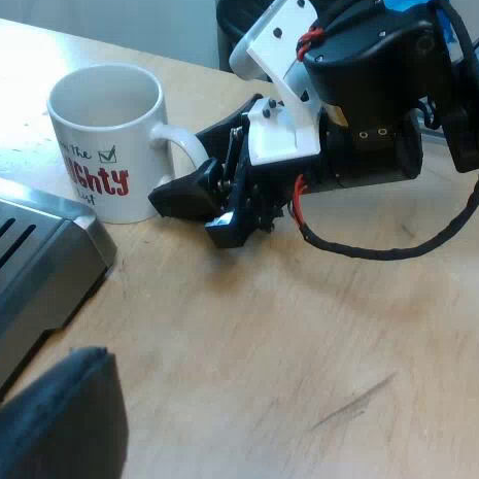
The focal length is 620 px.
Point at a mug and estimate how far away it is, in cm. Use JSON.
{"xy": [101, 139], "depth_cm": 42.4}
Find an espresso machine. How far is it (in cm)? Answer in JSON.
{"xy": [29, 273], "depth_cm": 38.3}
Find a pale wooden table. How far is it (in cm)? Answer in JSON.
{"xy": [297, 345], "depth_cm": 42.3}
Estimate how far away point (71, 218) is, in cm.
41.5
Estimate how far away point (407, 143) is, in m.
0.36
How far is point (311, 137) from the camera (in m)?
0.38
